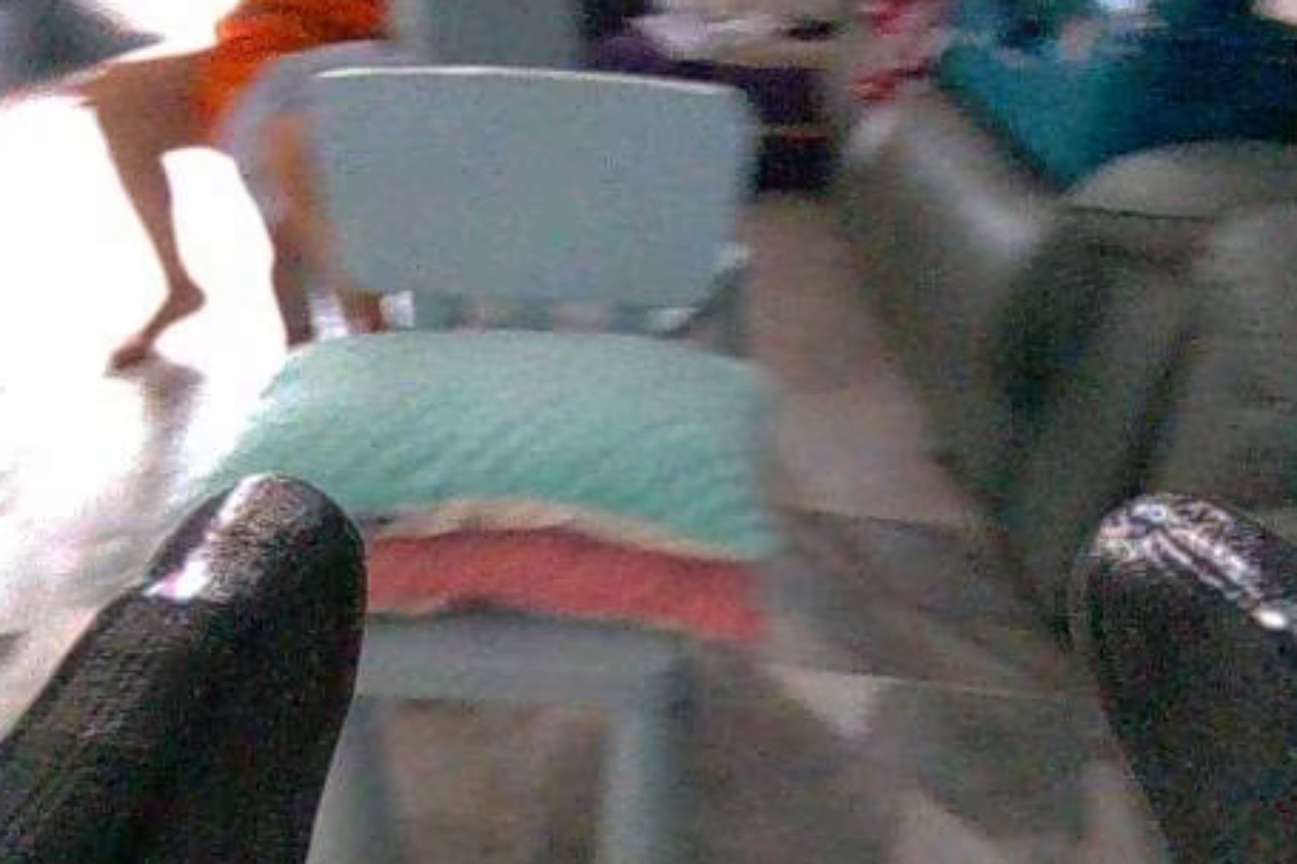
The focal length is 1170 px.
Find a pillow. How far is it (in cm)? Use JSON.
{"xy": [617, 440], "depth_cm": 84.8}
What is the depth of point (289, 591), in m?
0.087
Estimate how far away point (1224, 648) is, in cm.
8.3
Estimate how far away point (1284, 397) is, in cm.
84.2
